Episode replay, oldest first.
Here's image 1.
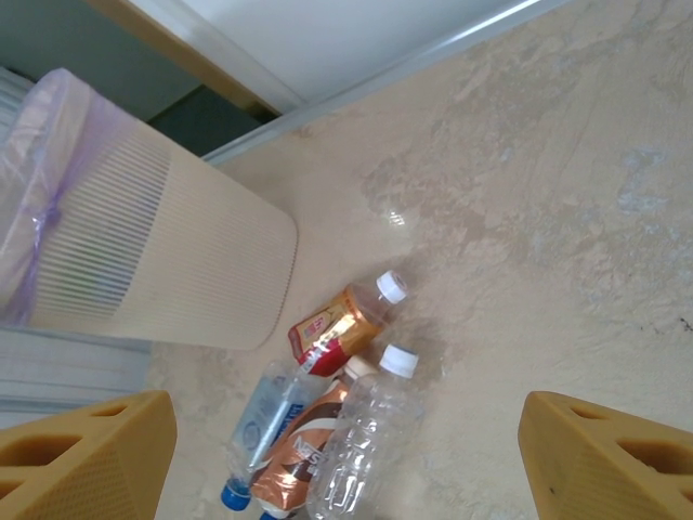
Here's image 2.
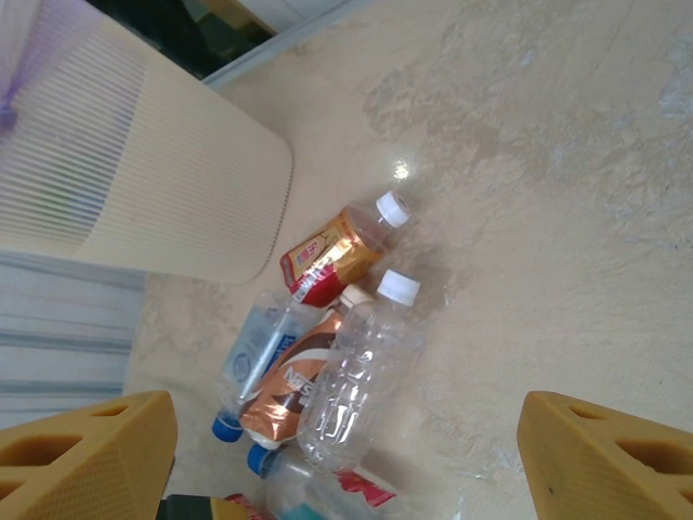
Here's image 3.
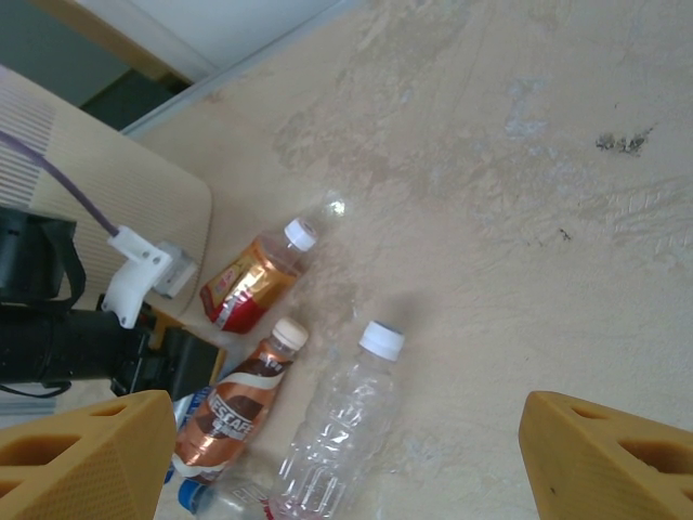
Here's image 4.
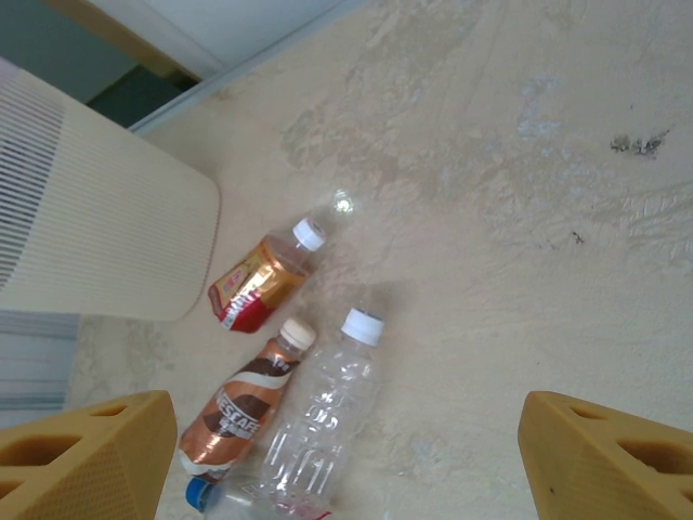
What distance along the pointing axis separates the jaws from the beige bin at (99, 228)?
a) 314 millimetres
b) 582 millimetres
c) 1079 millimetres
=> a) 314 millimetres
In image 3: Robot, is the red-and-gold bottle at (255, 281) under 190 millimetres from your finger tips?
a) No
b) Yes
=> a) No
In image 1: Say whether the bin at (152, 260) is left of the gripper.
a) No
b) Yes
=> b) Yes
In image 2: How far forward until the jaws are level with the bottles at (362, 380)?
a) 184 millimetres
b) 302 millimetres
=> a) 184 millimetres
